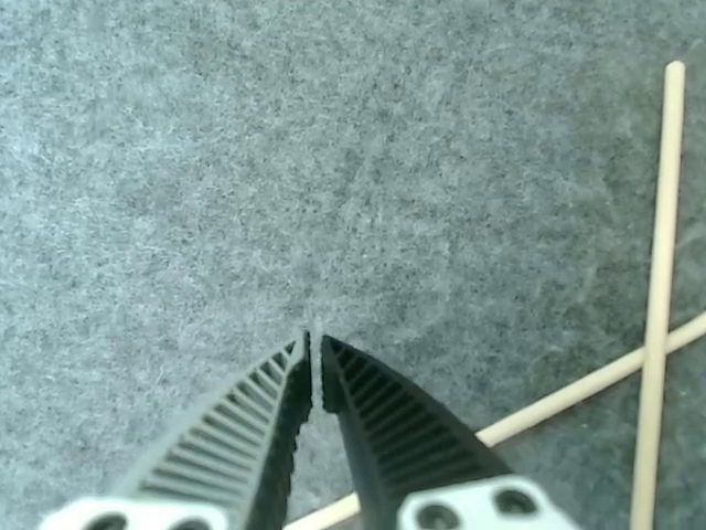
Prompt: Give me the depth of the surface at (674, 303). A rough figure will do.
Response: 16 centimetres

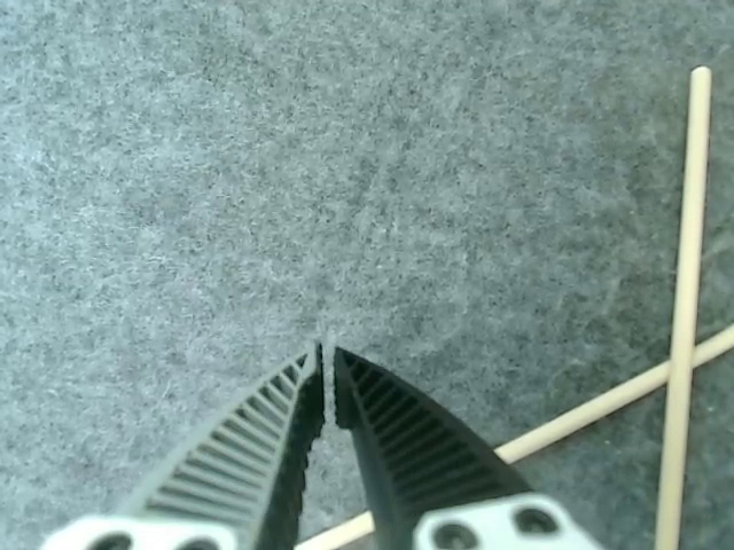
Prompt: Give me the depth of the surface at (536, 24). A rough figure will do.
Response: 17 centimetres

